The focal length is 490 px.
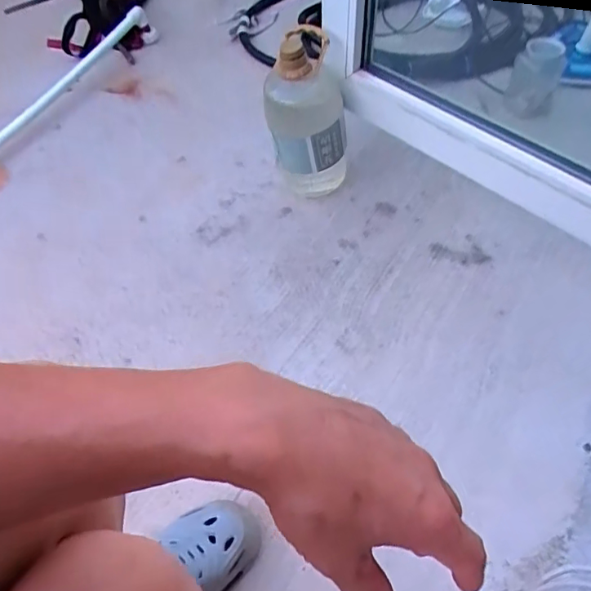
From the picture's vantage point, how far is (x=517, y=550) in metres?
0.646

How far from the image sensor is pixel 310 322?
869 mm

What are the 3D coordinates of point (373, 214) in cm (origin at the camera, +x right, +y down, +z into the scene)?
(15.7, -16.4, 99.7)

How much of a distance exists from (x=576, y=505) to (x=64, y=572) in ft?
2.198

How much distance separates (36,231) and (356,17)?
772 millimetres

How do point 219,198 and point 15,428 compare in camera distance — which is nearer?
point 15,428

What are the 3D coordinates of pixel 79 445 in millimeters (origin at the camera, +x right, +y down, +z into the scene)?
(-85, 59, 193)

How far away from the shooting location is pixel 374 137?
104.0 cm

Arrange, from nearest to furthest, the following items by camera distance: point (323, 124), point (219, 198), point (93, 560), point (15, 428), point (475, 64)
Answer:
point (15, 428), point (93, 560), point (323, 124), point (219, 198), point (475, 64)

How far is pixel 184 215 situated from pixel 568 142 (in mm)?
907

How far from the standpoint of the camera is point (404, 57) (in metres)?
1.069

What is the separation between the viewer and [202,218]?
1007mm

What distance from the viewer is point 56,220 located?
1.072 m

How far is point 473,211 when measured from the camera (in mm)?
1010

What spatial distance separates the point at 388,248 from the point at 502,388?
328mm

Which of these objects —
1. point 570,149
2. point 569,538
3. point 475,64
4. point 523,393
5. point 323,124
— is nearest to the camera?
point 569,538

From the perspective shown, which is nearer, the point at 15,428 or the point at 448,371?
the point at 15,428

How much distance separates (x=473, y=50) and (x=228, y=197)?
0.838m

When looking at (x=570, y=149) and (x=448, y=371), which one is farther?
(x=570, y=149)

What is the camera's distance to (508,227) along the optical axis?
0.987m

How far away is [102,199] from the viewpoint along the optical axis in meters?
1.128

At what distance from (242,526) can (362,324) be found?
1.258ft

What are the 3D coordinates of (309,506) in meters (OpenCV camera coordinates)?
(0.006, 0.083, 0.195)
